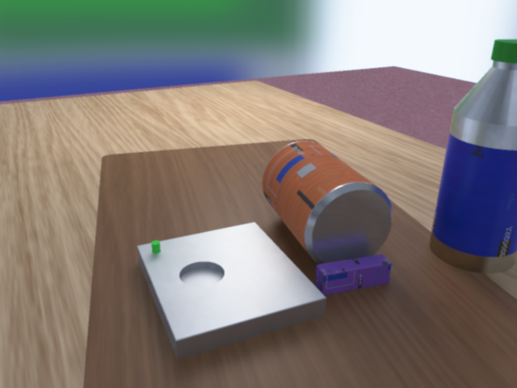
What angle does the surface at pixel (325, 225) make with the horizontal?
90°
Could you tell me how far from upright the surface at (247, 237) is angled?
90°
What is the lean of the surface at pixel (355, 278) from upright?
0°
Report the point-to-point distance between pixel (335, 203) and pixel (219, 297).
0.106 m
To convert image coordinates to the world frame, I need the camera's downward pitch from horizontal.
24°
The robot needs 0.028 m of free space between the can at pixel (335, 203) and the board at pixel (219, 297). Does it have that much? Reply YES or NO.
NO
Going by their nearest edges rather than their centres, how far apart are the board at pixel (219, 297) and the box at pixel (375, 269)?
0.010 m
